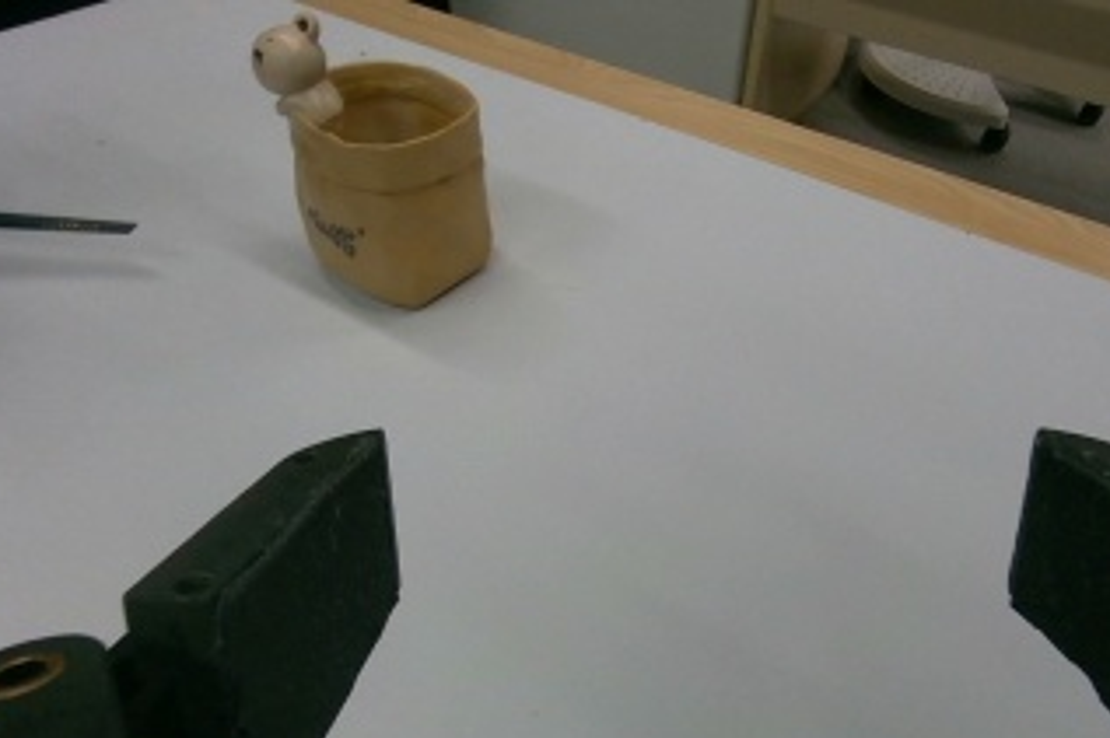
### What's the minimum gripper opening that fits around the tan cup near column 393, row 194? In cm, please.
7.3 centimeters

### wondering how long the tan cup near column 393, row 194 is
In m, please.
0.104 meters

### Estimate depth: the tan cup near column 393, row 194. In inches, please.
11.4 inches

